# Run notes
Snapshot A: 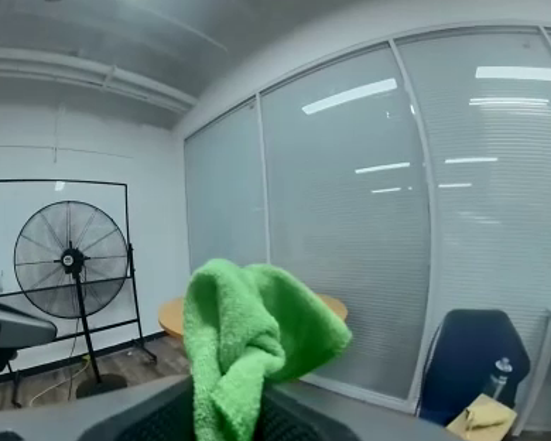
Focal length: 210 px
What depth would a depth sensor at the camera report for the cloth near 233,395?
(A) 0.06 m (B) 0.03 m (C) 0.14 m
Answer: A
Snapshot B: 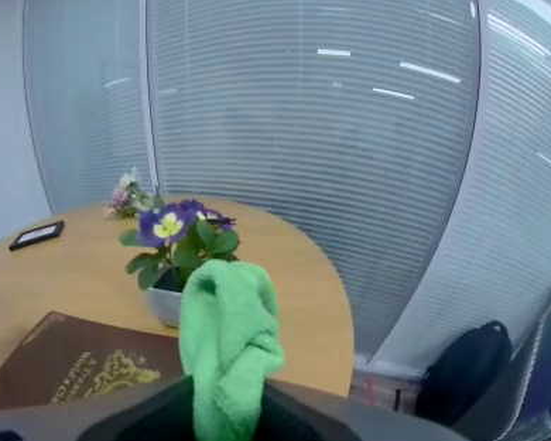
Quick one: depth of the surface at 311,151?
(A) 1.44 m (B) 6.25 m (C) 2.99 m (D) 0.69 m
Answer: D
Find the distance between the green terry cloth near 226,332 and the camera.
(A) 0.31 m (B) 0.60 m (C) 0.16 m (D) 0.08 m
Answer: D
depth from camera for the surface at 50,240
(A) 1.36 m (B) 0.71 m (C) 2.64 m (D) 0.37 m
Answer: D
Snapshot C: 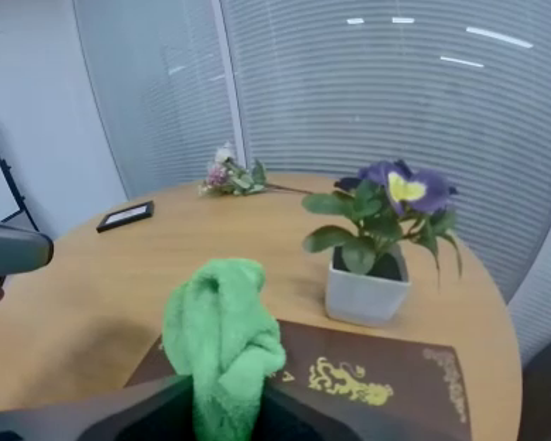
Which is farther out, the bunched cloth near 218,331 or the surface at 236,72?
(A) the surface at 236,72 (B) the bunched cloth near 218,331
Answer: A
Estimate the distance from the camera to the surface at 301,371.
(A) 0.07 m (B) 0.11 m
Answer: B
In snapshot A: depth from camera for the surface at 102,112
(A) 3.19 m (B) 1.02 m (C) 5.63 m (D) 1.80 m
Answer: D
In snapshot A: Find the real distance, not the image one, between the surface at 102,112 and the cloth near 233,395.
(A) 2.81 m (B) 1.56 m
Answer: A
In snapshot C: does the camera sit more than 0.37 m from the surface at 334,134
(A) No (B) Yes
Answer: B
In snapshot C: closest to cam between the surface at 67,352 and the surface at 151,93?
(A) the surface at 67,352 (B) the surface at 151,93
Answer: A
